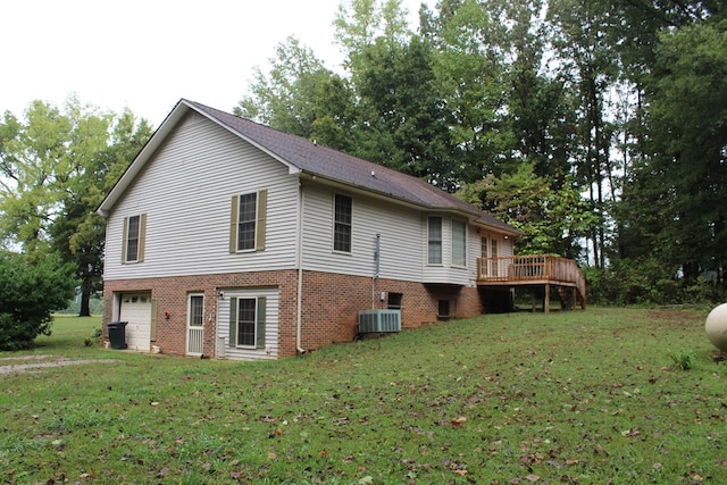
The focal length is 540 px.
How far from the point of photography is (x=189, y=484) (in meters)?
4.64

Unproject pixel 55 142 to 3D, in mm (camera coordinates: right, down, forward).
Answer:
(-22785, -7385, 40031)

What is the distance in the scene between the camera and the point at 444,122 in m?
33.6

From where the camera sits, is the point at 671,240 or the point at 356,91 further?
the point at 356,91

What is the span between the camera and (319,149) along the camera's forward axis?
19.5m

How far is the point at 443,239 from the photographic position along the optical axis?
1875 cm

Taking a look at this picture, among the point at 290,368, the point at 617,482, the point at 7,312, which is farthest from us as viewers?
the point at 7,312

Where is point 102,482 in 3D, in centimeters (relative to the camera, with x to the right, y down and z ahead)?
(-227, 209, 472)

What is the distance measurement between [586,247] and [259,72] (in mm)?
29489

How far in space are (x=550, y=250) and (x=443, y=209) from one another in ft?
43.5

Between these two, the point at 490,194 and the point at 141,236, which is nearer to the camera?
the point at 141,236

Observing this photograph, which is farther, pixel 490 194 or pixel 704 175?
pixel 490 194

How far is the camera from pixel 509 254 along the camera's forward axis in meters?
24.9

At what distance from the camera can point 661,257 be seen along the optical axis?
26.4m

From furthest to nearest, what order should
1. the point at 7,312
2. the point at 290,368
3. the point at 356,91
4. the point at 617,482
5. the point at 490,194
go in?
the point at 356,91
the point at 490,194
the point at 7,312
the point at 290,368
the point at 617,482

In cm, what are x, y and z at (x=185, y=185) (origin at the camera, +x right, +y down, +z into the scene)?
(-581, -186, 1770)

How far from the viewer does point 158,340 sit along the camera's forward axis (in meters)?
17.7

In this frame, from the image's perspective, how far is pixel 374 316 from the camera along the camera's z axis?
1516 centimetres

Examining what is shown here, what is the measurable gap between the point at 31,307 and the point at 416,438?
17872mm

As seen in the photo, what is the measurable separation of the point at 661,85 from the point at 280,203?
15.8 metres

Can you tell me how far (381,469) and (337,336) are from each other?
9944 millimetres

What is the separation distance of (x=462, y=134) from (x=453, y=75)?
474 centimetres

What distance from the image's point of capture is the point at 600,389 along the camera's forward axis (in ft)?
25.2
